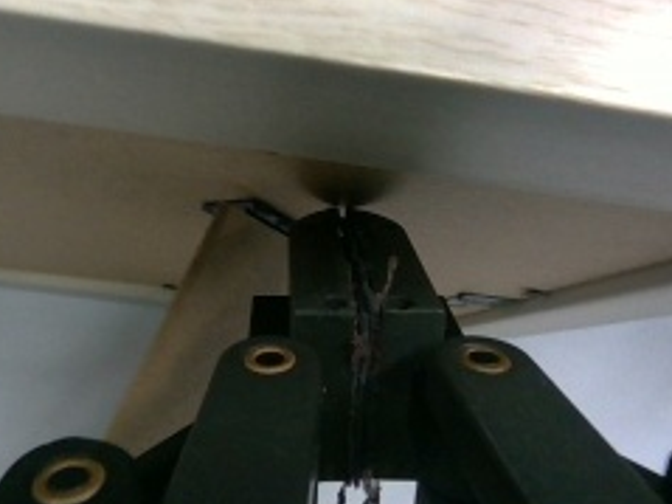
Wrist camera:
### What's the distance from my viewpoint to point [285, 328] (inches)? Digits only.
3.7

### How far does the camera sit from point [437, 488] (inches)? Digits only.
3.1

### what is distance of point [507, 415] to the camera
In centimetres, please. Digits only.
6.5

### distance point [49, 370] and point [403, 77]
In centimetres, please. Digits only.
19.0

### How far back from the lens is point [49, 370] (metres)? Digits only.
0.210

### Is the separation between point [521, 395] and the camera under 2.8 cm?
No.

